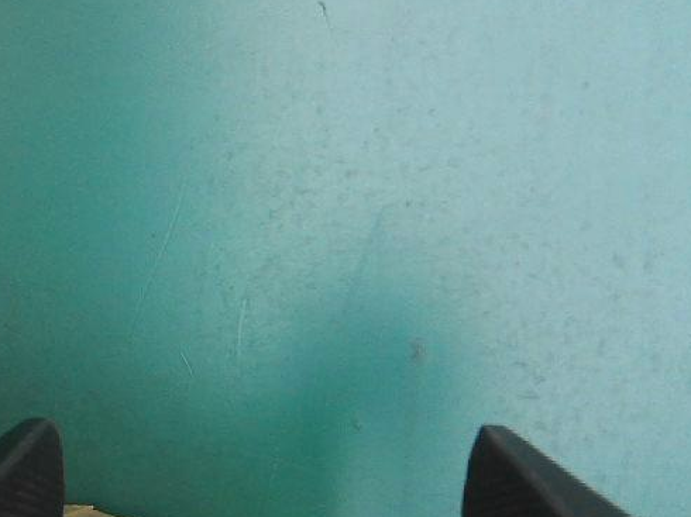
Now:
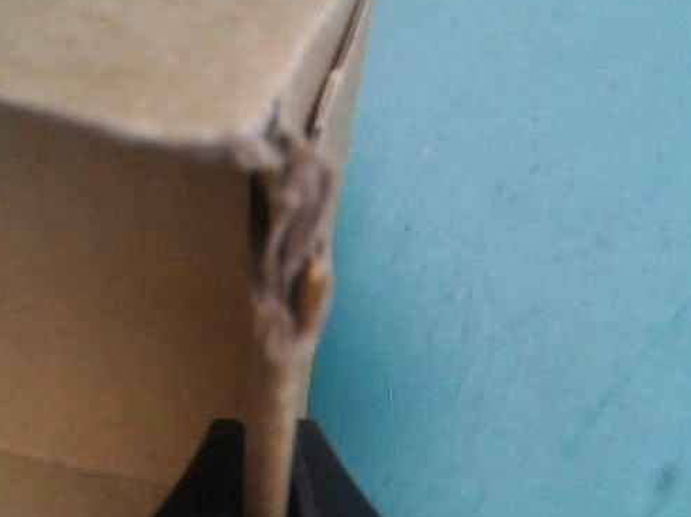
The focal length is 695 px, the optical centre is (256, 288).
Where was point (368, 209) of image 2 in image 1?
[122, 235]
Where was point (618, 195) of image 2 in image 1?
[296, 154]
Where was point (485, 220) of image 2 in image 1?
[208, 210]
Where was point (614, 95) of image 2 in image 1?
[264, 80]
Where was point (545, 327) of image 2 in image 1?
[281, 275]
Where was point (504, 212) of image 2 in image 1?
[219, 199]
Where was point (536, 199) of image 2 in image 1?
[238, 180]
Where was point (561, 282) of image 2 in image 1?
[280, 235]
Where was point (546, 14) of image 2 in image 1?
[194, 41]
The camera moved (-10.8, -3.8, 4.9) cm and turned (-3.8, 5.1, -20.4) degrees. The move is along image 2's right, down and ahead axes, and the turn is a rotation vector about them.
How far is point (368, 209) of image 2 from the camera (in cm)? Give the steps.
Same point in image 1: (122, 235)
Lens distortion: small
Without the rotation = (122, 235) rotated by (3.8, -5.1, 20.4) degrees = (92, 132)
Shift in x = 92 − 368 = -276 px
Pixels from centre = 92 − 256 = -164 px
Depth = (focal length × move right − pixels from centre × move ahead) / shift = (695 × (-10.8) − (-164) × 4.9) / (-276) = (-7506 − (-803.6)) / (-276) = -6702.4 / (-276) = 24.3 cm
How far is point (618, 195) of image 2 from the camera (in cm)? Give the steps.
Same point in image 1: (296, 154)
Lens distortion: small
Without the rotation = (296, 154) rotated by (3.8, -5.1, 20.4) degrees = (288, 119)
Shift in x = 288 − 618 = -330 px
Pixels from centre = 288 − 256 = 32 px
Depth = (focal length × move right − pixels from centre × move ahead) / shift = (695 × (-10.8) − 32 × 4.9) / (-330) = (-7506 − 156.8) / (-330) = -7662.8 / (-330) = 23.2 cm
